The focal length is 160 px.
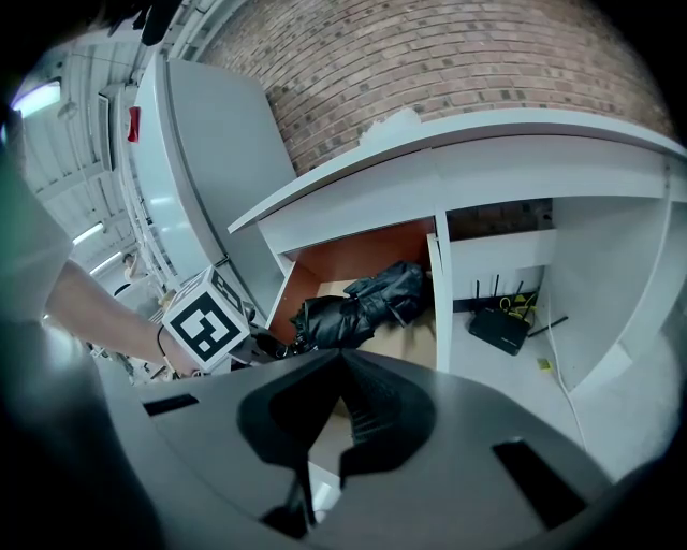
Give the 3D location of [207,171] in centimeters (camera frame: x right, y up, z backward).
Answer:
(-39.5, 29.3, -33.9)

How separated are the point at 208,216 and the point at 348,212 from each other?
0.400 metres

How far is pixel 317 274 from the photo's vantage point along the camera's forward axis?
1.280 ft

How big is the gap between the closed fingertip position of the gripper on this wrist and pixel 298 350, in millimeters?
140

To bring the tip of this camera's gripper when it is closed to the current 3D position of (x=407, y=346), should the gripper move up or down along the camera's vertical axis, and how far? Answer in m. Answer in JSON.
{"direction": "down", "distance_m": 0.064}

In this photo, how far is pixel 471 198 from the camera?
15.4 cm

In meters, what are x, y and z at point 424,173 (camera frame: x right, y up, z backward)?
(0.090, 0.113, -0.157)

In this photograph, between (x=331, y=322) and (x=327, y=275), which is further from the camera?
(x=327, y=275)

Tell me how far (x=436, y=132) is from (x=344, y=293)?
1.069 feet

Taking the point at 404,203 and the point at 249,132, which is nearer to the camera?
the point at 404,203

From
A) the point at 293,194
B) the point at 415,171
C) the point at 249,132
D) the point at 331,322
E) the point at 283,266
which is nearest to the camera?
the point at 415,171

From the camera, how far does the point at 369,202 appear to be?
201mm

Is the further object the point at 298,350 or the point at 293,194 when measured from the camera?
the point at 298,350

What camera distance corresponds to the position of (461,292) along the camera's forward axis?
69.9 cm

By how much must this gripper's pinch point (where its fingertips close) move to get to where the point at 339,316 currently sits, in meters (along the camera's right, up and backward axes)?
(0.000, -0.006, -0.111)

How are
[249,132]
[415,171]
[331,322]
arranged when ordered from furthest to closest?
[249,132] → [331,322] → [415,171]

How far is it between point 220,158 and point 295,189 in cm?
47.2

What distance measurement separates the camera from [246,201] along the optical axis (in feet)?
1.519

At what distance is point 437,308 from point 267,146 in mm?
815

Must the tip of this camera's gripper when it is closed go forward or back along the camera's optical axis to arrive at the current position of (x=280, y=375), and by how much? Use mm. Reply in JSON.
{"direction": "back", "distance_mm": 39}

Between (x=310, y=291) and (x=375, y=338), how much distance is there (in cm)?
19.2

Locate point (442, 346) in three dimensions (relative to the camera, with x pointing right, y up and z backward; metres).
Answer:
(0.099, -0.074, -0.142)

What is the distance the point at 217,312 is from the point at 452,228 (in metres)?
0.733

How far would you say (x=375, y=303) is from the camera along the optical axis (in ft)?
0.723

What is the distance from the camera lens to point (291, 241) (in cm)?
29.4

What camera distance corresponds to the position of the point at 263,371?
0.234 ft

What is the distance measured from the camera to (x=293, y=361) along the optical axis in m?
0.086
